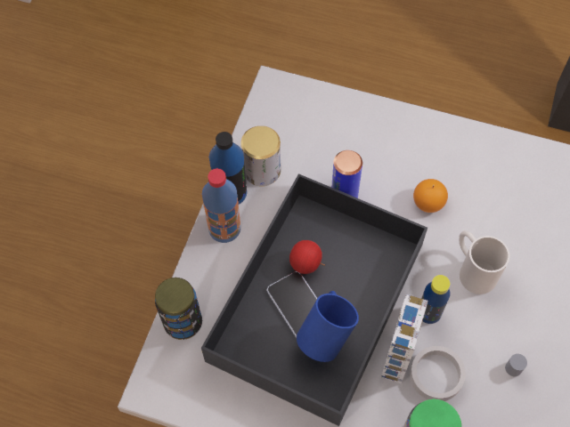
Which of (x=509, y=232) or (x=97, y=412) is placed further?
(x=97, y=412)

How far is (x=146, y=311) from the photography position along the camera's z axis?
2228 millimetres

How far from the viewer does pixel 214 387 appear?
1481mm

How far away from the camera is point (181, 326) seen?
4.774 feet

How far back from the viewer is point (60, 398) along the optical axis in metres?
2.122

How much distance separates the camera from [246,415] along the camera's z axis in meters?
1.457

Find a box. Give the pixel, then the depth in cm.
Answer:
[404, 338], 132.9 cm

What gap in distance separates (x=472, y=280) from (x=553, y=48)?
4.464 feet

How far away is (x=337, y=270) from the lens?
1.579 meters

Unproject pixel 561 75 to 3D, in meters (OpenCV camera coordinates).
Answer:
(0.814, -0.408, 2.505)

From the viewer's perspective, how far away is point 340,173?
153.0 centimetres

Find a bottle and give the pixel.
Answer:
[230, 162]

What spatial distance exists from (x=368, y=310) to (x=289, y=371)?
184mm

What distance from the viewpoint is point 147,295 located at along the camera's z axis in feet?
7.379

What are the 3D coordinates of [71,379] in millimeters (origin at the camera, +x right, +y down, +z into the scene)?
(-538, 419, 2145)

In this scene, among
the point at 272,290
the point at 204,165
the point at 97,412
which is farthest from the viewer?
the point at 204,165

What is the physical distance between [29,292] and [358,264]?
1.061 m

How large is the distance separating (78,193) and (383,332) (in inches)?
46.61

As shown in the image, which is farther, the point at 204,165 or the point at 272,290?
the point at 204,165
